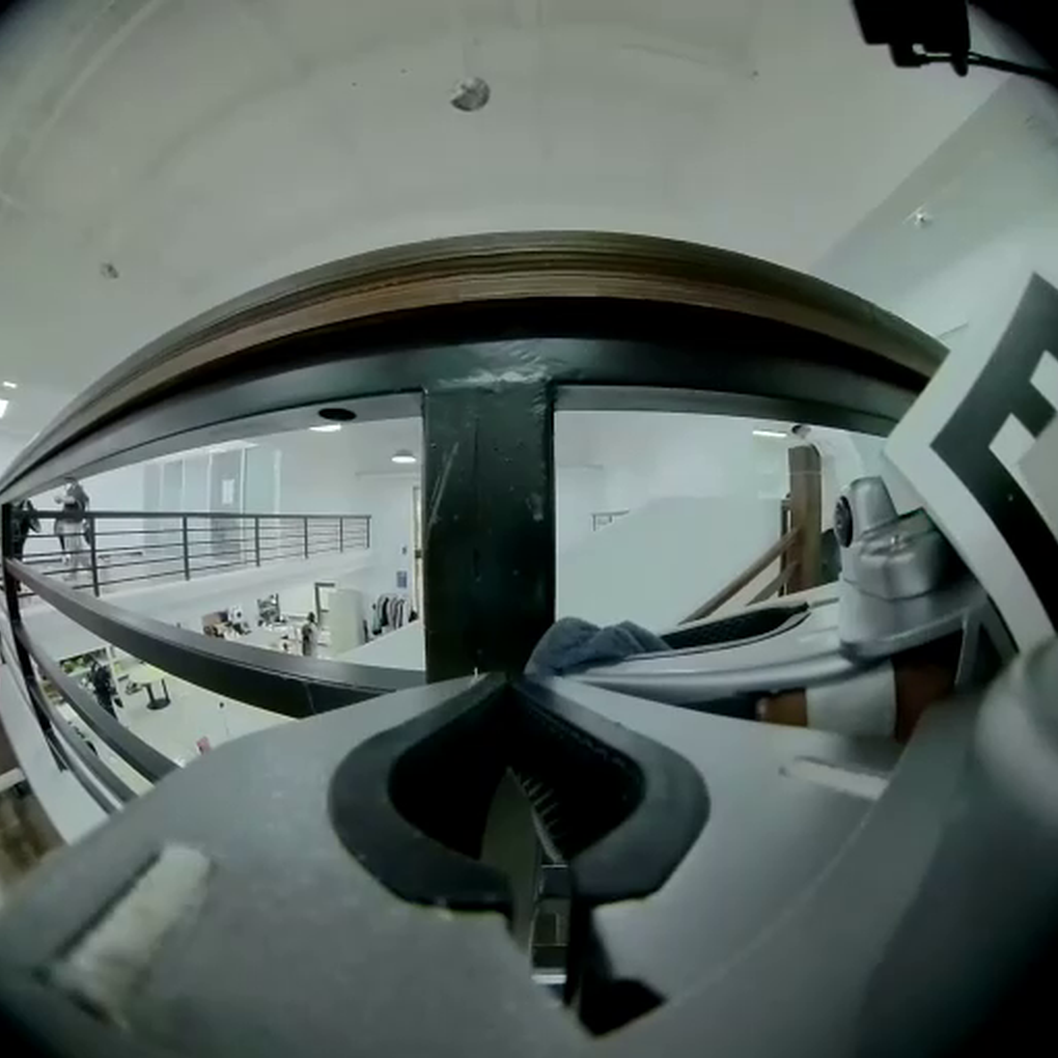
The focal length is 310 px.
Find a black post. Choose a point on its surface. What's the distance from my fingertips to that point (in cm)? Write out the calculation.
Where the fingertips would meet: pixel (522, 667), depth ≈ 11.0 cm
Black post: pixel (486, 530), depth ≈ 12.3 cm
Ahead = object depth − fingertip depth = 12.3 − 11.0 = 1.3 cm
Right of the fingertips ≈ -1.4 cm
Down from the fingertips ≈ -5.0 cm
Distance = √(ahead² + right² + down²) = √(1.3² + (-1.4)² + (-5.0)²) = 5.4 cm
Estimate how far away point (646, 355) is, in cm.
11.9
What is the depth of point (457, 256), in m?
0.108
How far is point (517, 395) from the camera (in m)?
0.128
